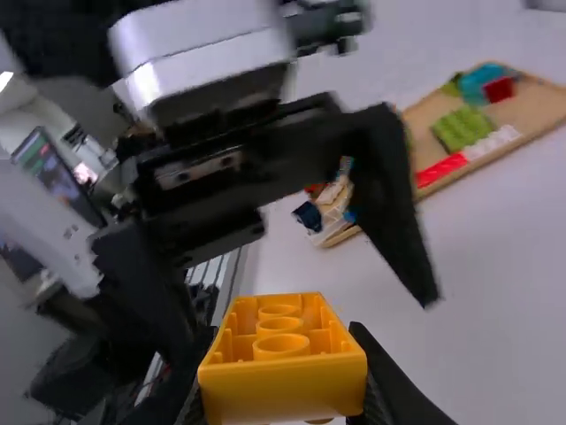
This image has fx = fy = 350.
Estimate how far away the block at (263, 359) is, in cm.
7.0
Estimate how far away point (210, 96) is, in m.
0.102
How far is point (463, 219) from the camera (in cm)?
39.5
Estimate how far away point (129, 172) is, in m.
0.145
